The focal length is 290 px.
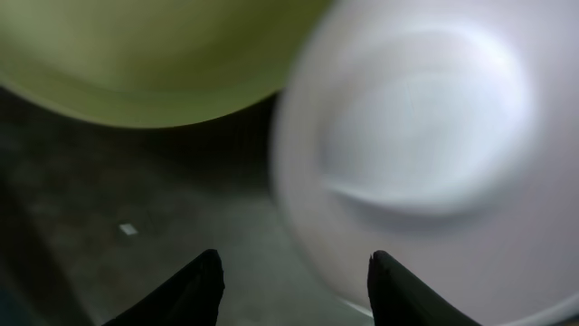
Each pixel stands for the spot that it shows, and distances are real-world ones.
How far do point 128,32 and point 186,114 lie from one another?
4.2 cm

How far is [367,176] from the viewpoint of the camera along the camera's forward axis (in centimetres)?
13.2

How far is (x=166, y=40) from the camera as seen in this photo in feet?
0.399

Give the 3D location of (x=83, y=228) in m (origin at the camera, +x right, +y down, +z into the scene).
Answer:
(-0.103, 0.032, 0.144)

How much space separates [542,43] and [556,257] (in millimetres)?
99

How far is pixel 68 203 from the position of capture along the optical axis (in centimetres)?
14.1

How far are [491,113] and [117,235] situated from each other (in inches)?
7.16

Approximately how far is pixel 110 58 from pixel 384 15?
11.6 cm

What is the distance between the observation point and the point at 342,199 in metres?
0.135

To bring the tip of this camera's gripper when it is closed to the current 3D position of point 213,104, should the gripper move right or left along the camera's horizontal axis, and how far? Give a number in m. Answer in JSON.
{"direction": "left", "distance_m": 0.031}

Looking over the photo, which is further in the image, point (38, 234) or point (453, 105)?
point (38, 234)

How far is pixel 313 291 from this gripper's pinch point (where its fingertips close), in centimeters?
6.1

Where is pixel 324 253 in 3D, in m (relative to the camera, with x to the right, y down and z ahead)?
(0.016, 0.043, 0.142)

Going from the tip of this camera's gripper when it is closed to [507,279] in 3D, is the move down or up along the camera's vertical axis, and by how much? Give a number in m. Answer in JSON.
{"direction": "down", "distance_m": 0.023}

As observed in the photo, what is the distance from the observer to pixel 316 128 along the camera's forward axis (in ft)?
0.420

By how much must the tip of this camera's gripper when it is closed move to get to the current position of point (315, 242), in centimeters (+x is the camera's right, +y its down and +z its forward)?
(1.2, 0.4, 4.6)

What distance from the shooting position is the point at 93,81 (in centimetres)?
12.6

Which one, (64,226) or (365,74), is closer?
(365,74)

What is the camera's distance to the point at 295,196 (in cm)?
13.6

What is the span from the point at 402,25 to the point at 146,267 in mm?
163

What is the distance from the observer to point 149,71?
12.5cm

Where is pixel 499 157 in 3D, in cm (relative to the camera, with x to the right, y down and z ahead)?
(9.2, -0.3, 12.8)

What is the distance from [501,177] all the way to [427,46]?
67mm

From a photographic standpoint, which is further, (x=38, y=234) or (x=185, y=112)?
(x=38, y=234)

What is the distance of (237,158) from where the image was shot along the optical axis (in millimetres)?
133
